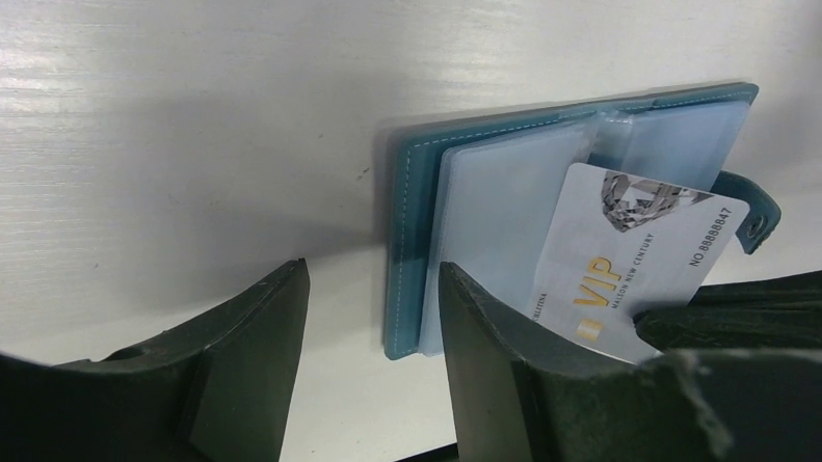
Is a rightward sweep from the image centre the one that risks meeting the whitish VIP card at (642, 231)?
Answer: yes
Does the whitish VIP card at (642, 231) lie within pixel columns width / 2 to width?
Answer: yes
